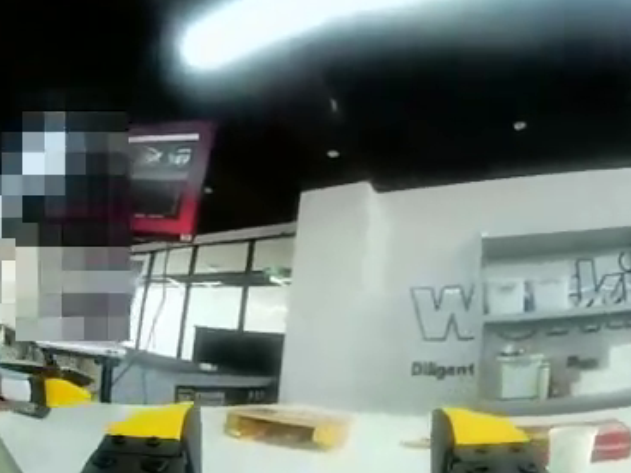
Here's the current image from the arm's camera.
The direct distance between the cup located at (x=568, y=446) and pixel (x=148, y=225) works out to 99 cm.
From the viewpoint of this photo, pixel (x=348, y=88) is 259 cm away.
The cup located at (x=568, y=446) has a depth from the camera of 34 cm.
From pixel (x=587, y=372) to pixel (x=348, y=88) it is 261 cm.
